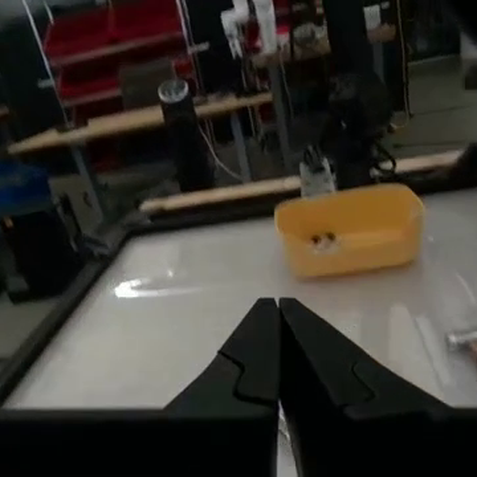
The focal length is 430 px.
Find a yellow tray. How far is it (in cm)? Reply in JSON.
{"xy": [351, 229], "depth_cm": 52.1}
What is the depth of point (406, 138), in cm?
351.9
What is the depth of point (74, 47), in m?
3.588
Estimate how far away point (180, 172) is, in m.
1.739
